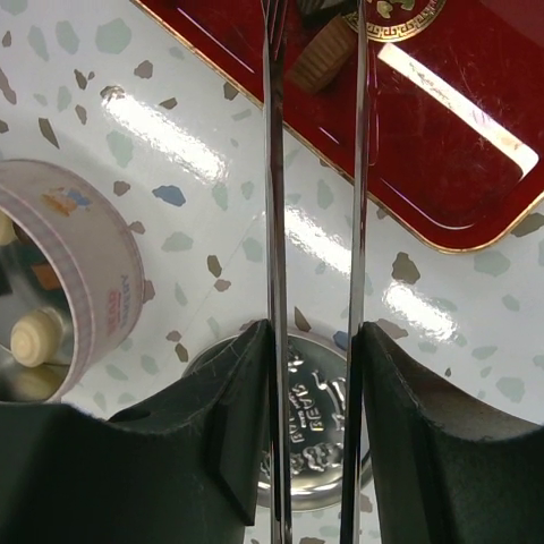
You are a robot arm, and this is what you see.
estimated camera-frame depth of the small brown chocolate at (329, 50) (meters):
0.198
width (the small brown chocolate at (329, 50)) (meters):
0.017
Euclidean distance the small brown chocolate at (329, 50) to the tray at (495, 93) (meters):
0.083
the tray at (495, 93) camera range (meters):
0.214
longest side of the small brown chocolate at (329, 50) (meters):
0.033
